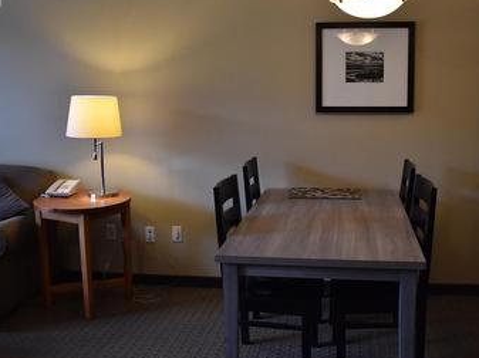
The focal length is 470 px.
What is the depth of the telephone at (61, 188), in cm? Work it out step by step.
Edge pixels: (42, 196), (79, 179)
True size across the view ~ 25.7 cm
Apparent size = sqrt((79 - 42)**2 + (196 - 179)**2) = 41 px
Distance = focal length * true size / apparent size = 470 * 25.7 / 41 = 294.6 cm
